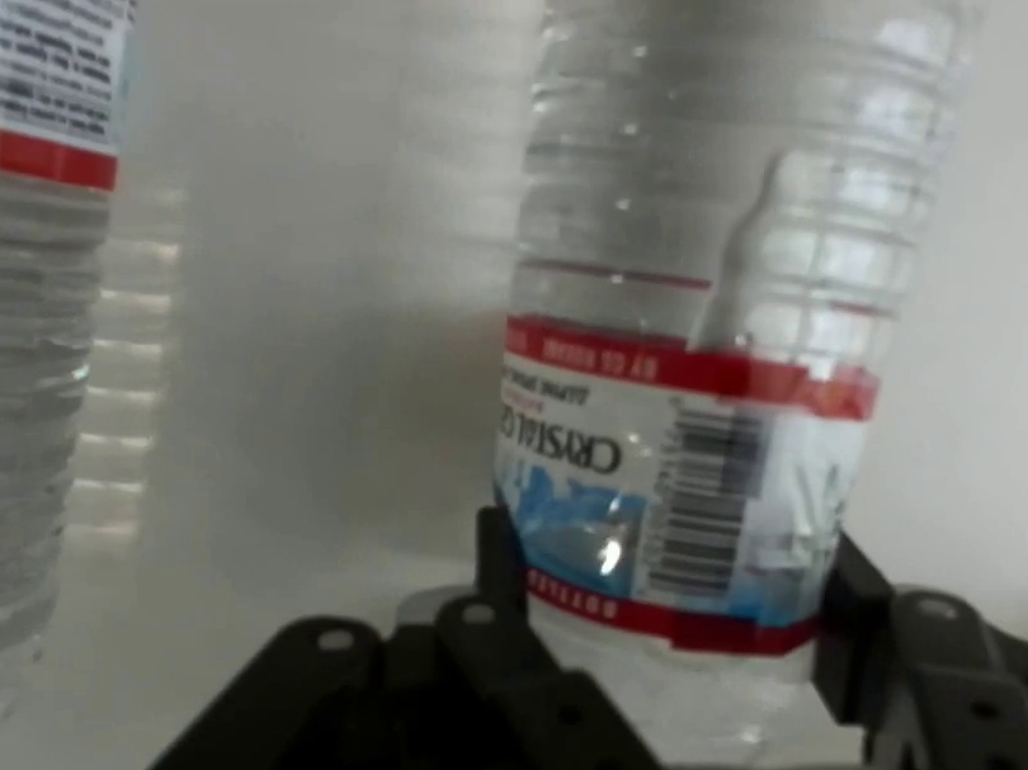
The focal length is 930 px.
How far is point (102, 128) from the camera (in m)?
0.13
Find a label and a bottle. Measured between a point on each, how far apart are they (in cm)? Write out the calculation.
Label: at (679, 452), depth ≈ 12.9 cm
Bottle: at (741, 135), depth ≈ 11.9 cm
Gap across the image ≈ 4.1 cm
Depth gap = 12.9 - 11.9 = 1.0 cm
Total distance = √(gap across the image² + depth gap²) = √(4.1² + 1.0²) = 4.2 cm
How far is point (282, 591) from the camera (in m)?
0.20
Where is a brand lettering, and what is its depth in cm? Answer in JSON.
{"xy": [566, 445], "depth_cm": 13.6}
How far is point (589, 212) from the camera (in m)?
0.13
